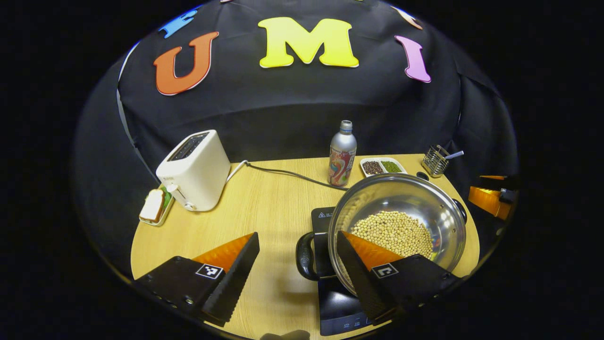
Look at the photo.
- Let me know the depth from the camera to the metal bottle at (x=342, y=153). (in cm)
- 30.9 cm
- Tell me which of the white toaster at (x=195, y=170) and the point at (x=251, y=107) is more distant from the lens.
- The point at (x=251, y=107)
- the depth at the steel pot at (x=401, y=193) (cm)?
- 23.9 cm
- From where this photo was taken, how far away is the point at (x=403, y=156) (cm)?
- 45.3 cm
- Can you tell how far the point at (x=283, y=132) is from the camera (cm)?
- 53.4 cm
